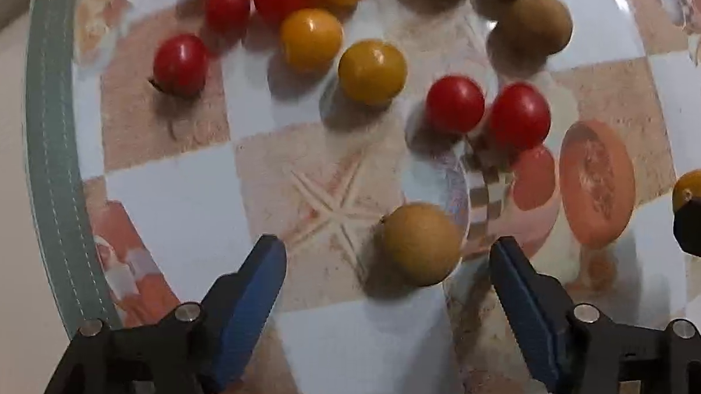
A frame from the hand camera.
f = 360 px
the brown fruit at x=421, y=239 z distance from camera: 10cm
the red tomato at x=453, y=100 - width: 2cm
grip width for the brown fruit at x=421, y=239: 2cm
